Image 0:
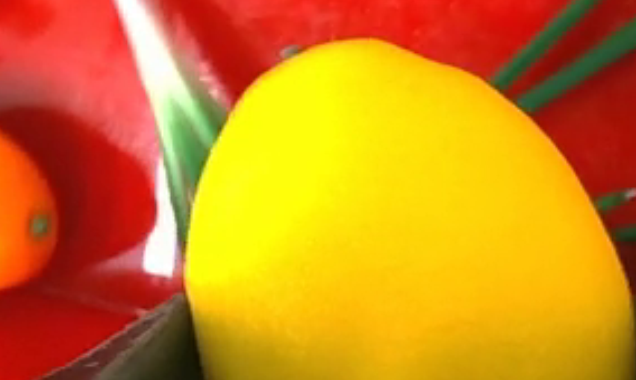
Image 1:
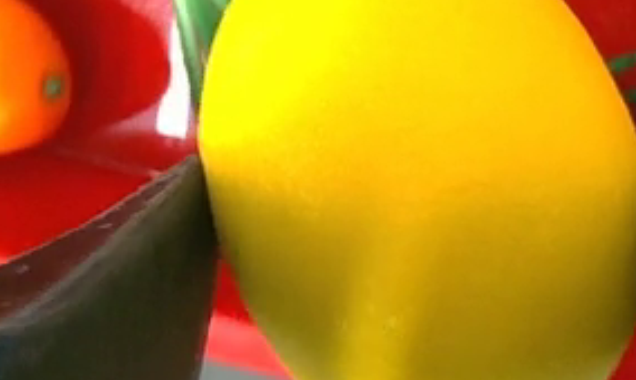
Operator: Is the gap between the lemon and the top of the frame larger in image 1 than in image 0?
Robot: no
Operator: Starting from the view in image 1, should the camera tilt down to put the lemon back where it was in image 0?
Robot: no
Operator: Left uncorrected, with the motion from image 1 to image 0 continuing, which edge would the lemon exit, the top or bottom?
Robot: bottom
